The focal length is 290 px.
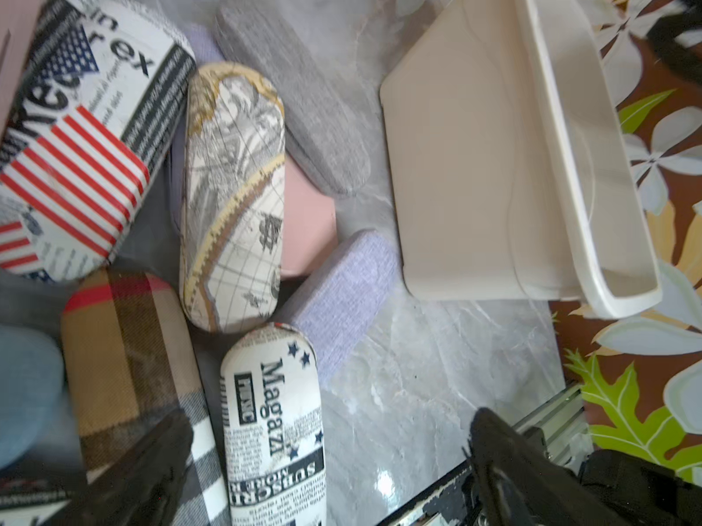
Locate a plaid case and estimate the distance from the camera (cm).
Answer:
(129, 356), 14.8 cm

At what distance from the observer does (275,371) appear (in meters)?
0.17

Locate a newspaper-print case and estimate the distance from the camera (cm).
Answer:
(273,424), 16.6 cm

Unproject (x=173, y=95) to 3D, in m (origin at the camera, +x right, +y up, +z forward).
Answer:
(-0.106, 0.094, 0.168)

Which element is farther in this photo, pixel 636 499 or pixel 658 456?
pixel 658 456

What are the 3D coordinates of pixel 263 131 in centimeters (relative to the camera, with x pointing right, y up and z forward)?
(-5.6, 7.8, 18.2)

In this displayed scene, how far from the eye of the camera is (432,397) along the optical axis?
34.4cm

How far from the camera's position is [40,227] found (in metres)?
0.14

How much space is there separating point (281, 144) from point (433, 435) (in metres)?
0.32

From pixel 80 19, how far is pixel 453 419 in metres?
0.45

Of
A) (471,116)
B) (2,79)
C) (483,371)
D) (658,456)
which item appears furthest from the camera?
(658,456)

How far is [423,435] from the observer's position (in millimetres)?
323

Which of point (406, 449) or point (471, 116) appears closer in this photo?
point (471, 116)

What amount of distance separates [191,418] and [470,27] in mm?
357

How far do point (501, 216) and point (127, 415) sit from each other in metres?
0.28

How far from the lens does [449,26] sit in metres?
0.29

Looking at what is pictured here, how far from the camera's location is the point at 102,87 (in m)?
0.15

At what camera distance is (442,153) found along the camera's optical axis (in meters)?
0.29

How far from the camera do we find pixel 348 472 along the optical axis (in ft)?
0.85
